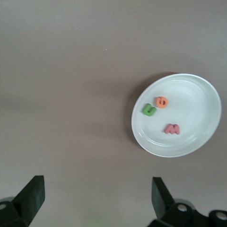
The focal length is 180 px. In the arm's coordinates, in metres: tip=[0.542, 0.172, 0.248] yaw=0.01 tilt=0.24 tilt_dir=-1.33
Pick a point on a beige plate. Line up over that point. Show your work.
Beige plate: pixel (196, 104)
Spot straight below the gripper: (99, 101)
Offset right in the picture ≈ 0.216 m
Offset up in the picture ≈ -0.009 m
Picture right, in the arm's axes = (cos(yaw), sin(yaw)) = (cos(0.01), sin(0.01)) = (1.000, 0.010)
Picture up, in the arm's axes = (-sin(yaw), cos(yaw)) = (-0.010, 1.000)
Move = offset right × picture right + offset up × picture up = 0.216 × (1.000, 0.010) + (-0.009) × (-0.010, 1.000) = (0.216, -0.007) m
New position = tip + move = (0.542, 0.172) + (0.216, -0.007) = (0.758, 0.165) m
Distance to move = √(0.216² + (-0.007)²) = 0.216 m
Lined up before the move (within 0.02 m)? 0.216 ≥ 0.02, so no
